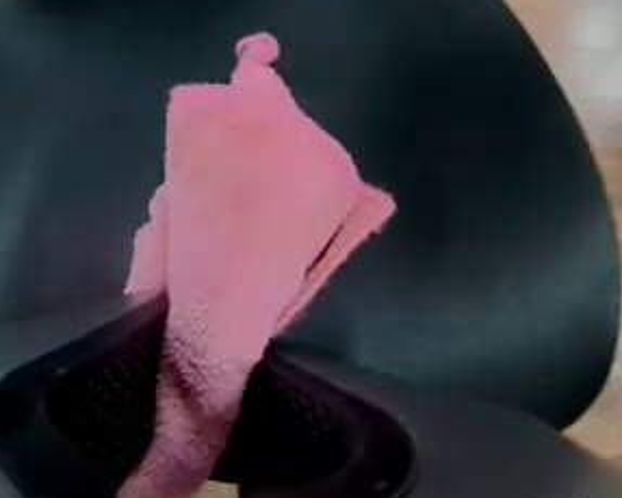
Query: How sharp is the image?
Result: It is rather soft and blurry, with little fine detail.
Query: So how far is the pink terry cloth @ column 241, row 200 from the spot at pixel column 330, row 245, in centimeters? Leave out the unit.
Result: 2.8
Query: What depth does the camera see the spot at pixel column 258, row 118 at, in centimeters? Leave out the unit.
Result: 8.9
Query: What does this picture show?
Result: It shows a pink cloth held up or draped by a black object, with a dark, curved surface behind it.
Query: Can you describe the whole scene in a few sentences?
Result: A pink, fuzzy cloth stands bunched up in front of a smooth, dark green-black surface with a curved edge. Its lower end passes by a black object with a textured, recessed middle. A lighter, tan area shows along the right side.
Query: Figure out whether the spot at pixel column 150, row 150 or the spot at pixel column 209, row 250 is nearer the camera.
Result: spot at pixel column 209, row 250
